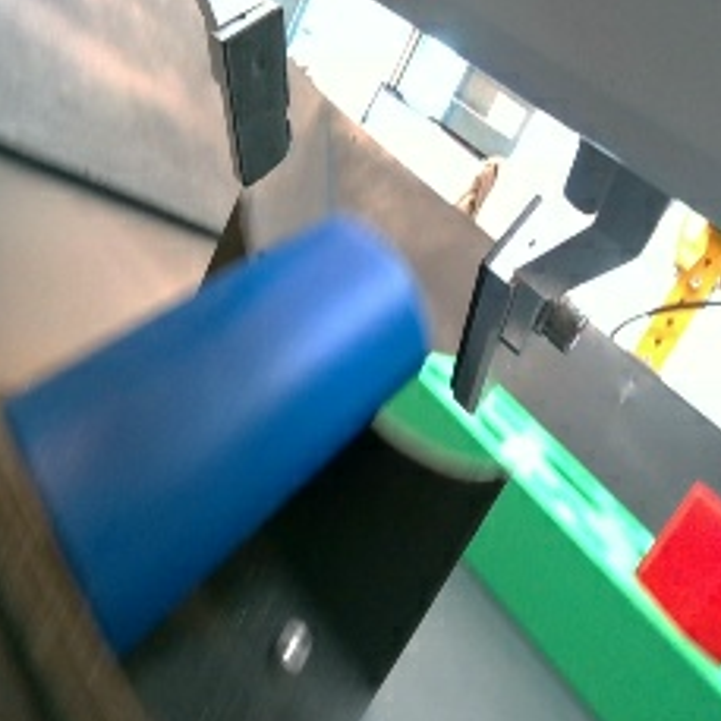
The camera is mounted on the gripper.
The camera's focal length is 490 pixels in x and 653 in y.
[request] Report the depth value at the point at (x=221, y=193). I need it in centimeters.
[reply] ~43.2 cm
[request] Tell me the distance from the viewpoint to the point at (x=51, y=669). I need it in centimeters.
[reply] ~6.9 cm
[request] What distance is there between the point at (x=691, y=451) and the point at (x=51, y=669) (centimeters)?
[reply] ~56.6 cm
[request] Which has the larger depth value, the point at (x=706, y=593) or the point at (x=643, y=363)?
[reply] the point at (x=643, y=363)
[request] What distance is the point at (x=609, y=410) from the camera at (centimeters)?
[reply] ~52.4 cm
[request] From this vantage point, how far off is the point at (x=691, y=451) (centimeters)?
[reply] ~49.7 cm
